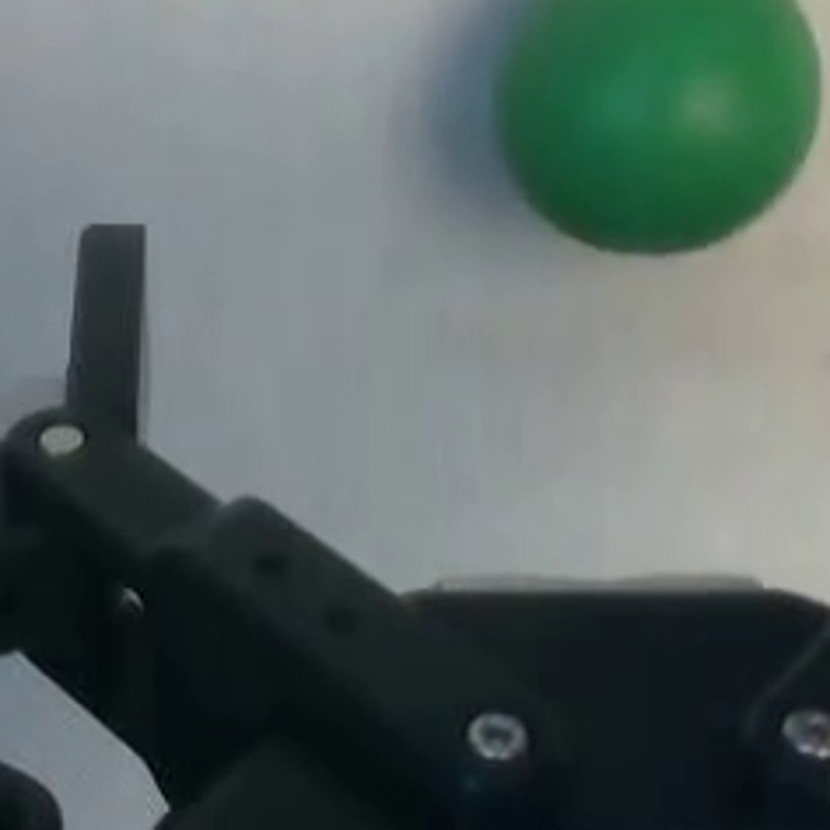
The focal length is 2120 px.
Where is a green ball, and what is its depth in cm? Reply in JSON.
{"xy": [663, 89], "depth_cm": 27.8}
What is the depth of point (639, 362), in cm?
34.8
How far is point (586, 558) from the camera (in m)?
0.372
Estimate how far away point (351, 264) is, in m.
0.339
